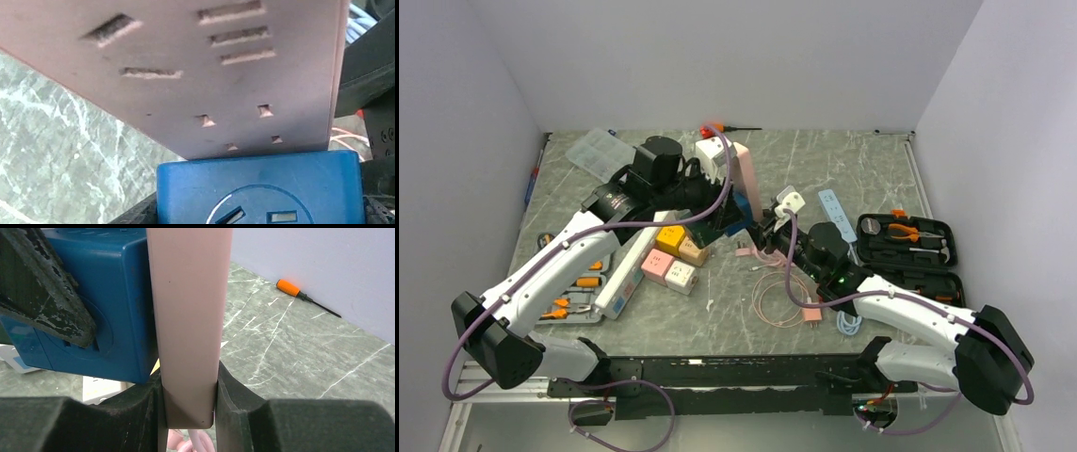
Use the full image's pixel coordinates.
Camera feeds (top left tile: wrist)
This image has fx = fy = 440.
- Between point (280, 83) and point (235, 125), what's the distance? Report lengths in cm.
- 2.3 cm
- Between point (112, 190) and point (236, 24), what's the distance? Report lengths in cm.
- 38.4 cm
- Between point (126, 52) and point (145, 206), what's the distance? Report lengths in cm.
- 6.7 cm
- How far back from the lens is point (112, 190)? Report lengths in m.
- 0.431 m
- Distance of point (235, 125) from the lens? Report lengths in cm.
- 10.6 cm
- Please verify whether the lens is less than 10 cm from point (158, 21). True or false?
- true
